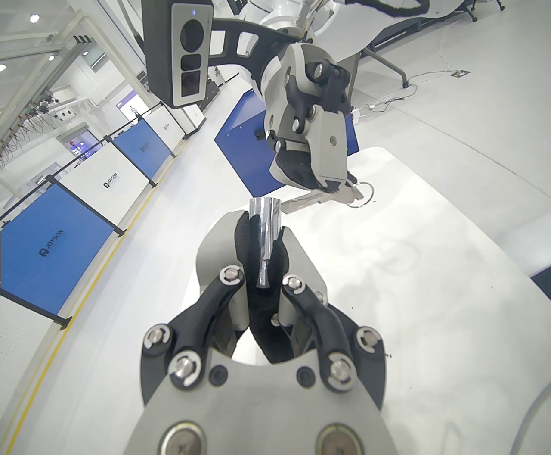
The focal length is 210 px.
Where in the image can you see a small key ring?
(361, 195)

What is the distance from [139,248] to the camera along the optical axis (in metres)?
2.535

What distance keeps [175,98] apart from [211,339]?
15.8 cm

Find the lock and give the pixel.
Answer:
(267, 233)

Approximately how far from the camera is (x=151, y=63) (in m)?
0.133

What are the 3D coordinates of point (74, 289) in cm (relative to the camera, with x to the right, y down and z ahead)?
(-243.6, 74.0, 251.4)

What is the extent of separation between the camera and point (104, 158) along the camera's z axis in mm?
3503

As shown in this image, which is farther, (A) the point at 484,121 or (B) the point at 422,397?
(A) the point at 484,121

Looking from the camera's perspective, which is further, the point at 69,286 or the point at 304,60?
the point at 69,286

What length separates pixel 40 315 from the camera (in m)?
2.121

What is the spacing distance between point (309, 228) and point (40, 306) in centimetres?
322.1

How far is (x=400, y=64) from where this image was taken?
241.1 cm

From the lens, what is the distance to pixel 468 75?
63.94 inches

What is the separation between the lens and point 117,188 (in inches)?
141.41

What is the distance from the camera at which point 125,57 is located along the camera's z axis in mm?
4138

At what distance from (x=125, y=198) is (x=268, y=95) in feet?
14.231

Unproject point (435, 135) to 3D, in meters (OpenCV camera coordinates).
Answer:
(1.198, -0.665, 1.359)

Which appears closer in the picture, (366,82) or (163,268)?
(163,268)

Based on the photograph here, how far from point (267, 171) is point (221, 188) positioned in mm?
1869
